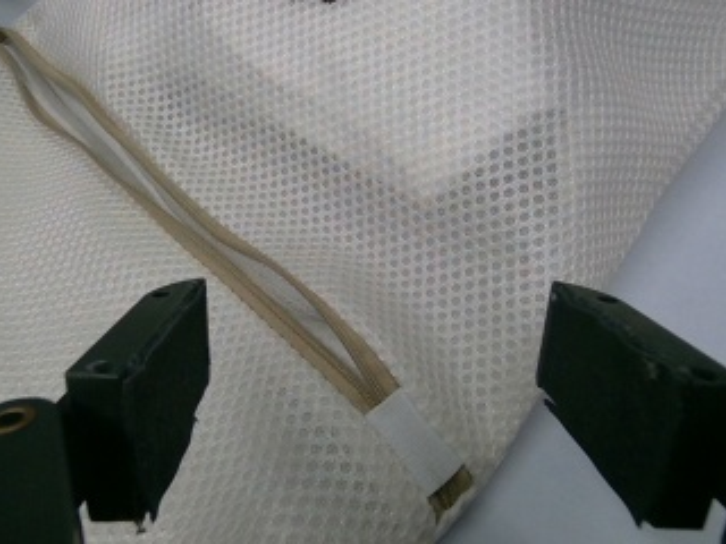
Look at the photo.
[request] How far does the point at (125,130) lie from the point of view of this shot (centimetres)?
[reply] Around 19.1 cm
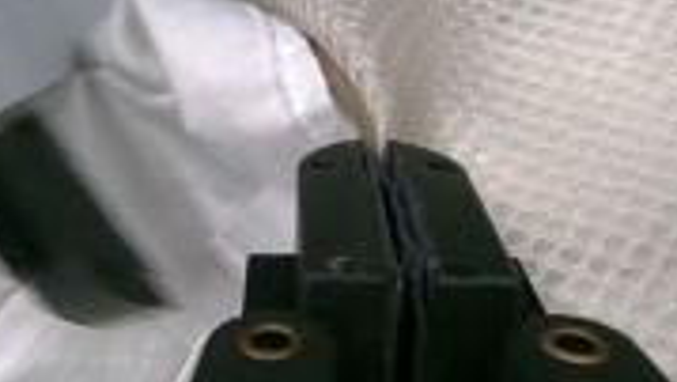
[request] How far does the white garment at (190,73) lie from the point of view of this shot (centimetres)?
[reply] Around 16.3 cm
